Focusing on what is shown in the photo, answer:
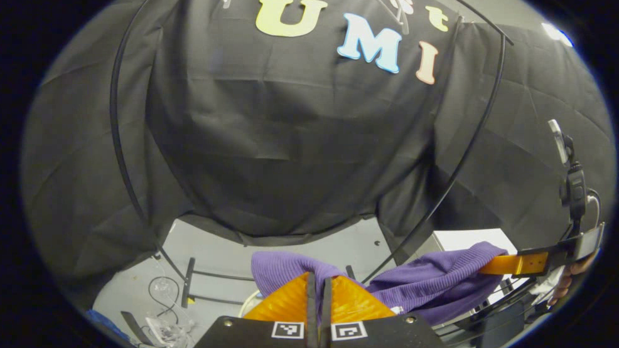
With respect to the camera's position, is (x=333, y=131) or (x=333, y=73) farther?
(x=333, y=131)

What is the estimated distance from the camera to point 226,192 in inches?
41.66

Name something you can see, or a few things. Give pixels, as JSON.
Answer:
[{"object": "purple garment", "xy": [426, 279]}, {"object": "black rail", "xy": [476, 132]}]

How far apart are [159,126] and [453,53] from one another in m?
1.760

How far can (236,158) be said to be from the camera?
938 millimetres

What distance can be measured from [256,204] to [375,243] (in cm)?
89.4

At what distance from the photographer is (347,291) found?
4.12 inches

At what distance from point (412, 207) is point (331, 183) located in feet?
2.116

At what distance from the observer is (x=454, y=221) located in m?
1.038

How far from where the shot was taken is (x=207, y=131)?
2.774 ft

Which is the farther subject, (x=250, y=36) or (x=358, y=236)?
(x=358, y=236)

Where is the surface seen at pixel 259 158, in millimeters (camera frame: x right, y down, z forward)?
(-244, -83, 956)

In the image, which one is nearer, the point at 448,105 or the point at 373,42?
the point at 373,42

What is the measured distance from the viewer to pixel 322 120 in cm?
90.6

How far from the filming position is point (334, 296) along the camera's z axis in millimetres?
99

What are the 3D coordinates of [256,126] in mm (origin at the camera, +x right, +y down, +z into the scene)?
(-244, -244, 873)

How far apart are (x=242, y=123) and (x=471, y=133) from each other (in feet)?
3.769

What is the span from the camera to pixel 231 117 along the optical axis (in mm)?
833
